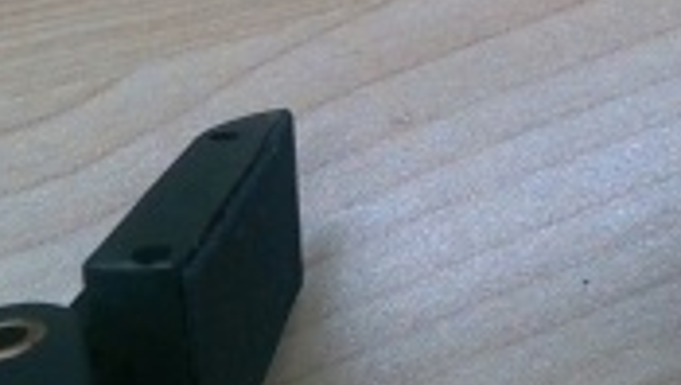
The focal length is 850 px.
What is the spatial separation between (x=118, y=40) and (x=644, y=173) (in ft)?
0.265

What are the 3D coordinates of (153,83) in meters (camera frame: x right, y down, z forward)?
(-0.027, -0.016, 0.129)

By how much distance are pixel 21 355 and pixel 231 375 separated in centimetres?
1.8

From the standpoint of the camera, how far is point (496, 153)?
118 millimetres

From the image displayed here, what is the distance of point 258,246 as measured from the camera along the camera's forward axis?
0.082 metres

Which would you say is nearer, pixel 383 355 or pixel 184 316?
pixel 184 316

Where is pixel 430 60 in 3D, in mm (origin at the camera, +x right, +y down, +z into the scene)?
(14, -20, 126)

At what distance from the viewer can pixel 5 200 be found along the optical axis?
12.4cm

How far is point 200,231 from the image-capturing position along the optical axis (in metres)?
0.072

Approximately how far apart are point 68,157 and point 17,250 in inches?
0.57

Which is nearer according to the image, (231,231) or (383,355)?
(231,231)

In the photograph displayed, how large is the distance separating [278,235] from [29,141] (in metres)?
0.055

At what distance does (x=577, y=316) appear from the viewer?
0.352ft

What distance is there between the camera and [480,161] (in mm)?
118

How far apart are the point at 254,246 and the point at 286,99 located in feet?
0.159

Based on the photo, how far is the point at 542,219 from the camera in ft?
0.372

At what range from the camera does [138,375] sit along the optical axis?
71 mm

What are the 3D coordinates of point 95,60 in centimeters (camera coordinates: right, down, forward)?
(-3.6, -2.0, 13.2)

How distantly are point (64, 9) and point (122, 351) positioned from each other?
0.082 metres

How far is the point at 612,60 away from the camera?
0.401ft
